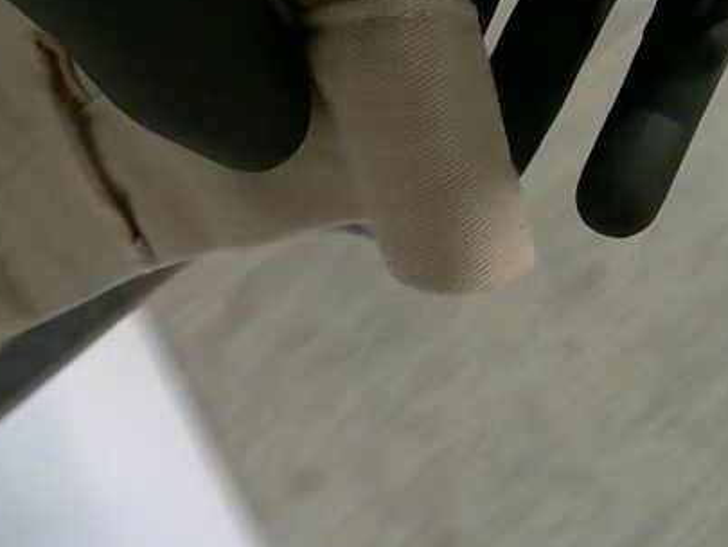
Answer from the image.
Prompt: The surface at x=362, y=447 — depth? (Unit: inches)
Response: ~26.5 in

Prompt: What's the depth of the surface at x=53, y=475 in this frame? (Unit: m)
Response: ~0.541 m

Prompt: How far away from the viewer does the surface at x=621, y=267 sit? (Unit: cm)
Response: ~60.6 cm

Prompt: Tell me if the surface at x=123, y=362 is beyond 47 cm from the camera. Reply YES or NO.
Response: YES

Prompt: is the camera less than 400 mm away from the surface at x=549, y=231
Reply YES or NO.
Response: NO

